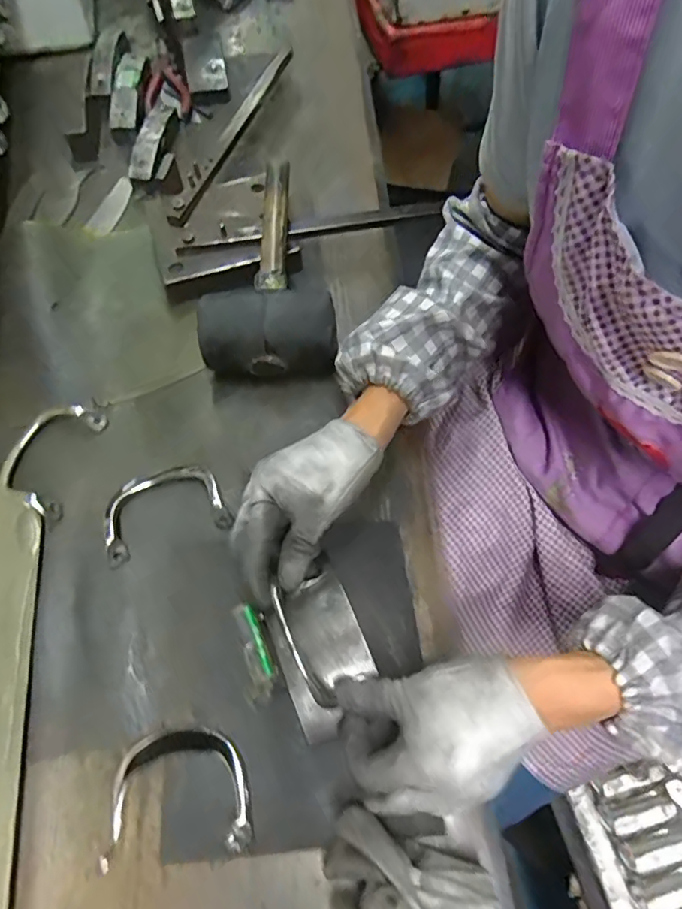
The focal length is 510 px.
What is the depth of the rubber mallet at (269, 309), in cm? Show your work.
Edges: (271, 163), (288, 377)
Real span ~ 20.3 cm
Apparent span = sqrt((288 - 271)**2 + (377 - 163)**2) = 215 px
Distance = focal length * real span / apparent span = 510 * 20.3 / 215 = 48.2 cm
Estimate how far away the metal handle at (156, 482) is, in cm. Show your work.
Edges: (104, 533), (222, 495)
Real span ~ 10.0 cm
Apparent span = sqrt((222 - 104)**2 + (533 - 495)**2) = 124 px
Distance = focal length * real span / apparent span = 510 * 10.0 / 124 = 41.1 cm
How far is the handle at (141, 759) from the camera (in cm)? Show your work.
Edges: (111, 802), (251, 802)
Real span ~ 9.0 cm
Apparent span = 251 - 111 = 140 px
Distance = focal length * real span / apparent span = 510 * 9.0 / 140 = 32.8 cm
